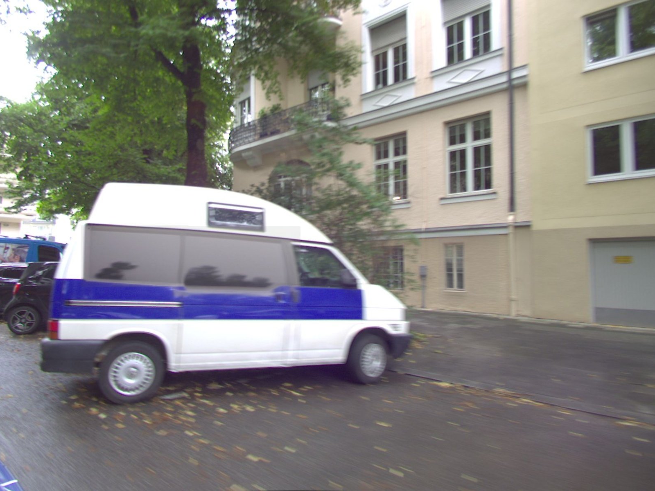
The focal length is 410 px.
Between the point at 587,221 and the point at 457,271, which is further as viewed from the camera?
the point at 457,271

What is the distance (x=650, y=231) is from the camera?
32.5 ft

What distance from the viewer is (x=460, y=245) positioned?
1285 centimetres

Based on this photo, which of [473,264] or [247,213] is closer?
[247,213]

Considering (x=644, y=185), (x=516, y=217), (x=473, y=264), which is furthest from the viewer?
(x=473, y=264)

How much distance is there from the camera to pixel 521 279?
11.5 meters

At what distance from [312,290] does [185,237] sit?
1.64 m

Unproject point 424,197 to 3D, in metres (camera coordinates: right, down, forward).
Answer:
(3.10, -1.53, 13.43)

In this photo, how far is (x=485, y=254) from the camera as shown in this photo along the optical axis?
12360 mm

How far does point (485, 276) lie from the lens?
1229 centimetres

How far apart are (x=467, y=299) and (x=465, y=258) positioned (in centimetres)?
121

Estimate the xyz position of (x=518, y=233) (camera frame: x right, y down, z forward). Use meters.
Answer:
(5.21, -0.34, 11.60)

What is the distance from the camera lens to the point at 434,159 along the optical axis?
43.5 feet

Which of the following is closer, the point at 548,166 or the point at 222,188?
the point at 222,188

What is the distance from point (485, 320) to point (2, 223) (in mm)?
44632

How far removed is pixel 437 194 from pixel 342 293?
887 centimetres

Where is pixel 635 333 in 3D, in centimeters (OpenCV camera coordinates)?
(661, 185, 929)

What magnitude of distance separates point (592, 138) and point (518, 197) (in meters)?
2.12

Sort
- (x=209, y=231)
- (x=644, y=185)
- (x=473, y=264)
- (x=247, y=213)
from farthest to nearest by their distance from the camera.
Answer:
(x=473, y=264) → (x=644, y=185) → (x=247, y=213) → (x=209, y=231)

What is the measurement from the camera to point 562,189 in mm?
10974

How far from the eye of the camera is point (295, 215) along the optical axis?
5.23 m

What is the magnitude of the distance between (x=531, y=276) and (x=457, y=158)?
13.3 ft

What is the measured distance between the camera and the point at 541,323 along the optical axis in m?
10.5
